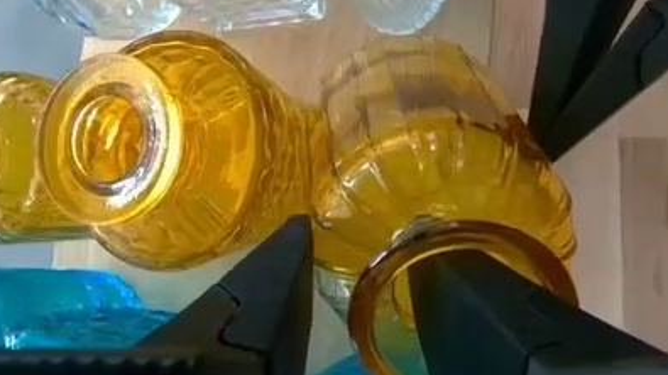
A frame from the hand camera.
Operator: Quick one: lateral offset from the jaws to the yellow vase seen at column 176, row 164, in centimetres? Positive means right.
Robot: -4.5
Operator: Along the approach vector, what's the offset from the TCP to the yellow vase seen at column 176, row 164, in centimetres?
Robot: 2.9
